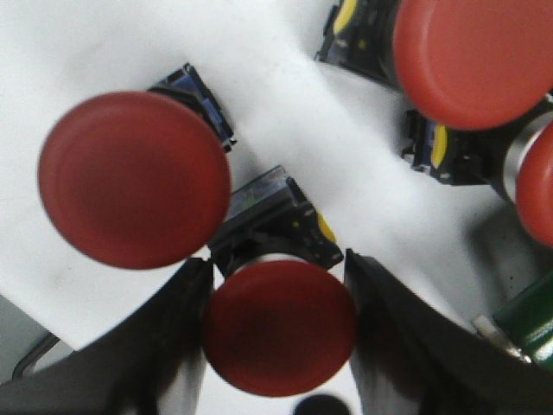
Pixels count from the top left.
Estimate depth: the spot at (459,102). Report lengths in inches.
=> 3.6
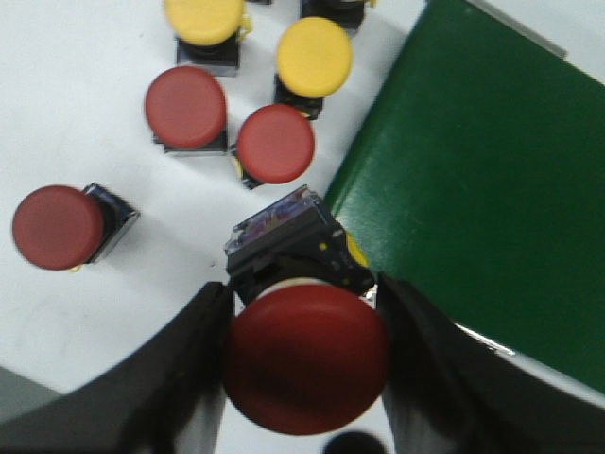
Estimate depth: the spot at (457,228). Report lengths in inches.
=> 9.7
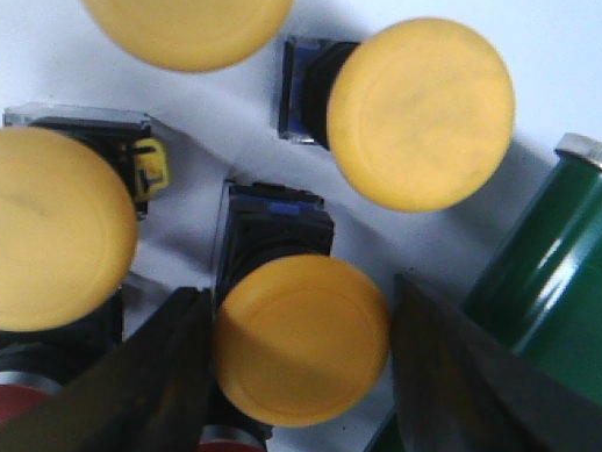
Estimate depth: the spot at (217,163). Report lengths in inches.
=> 7.1
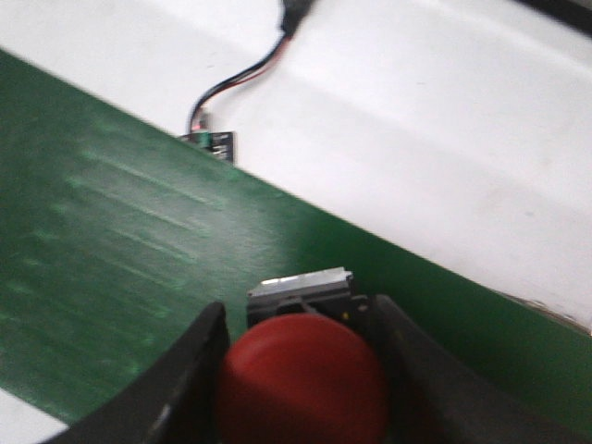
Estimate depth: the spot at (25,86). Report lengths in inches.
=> 8.9
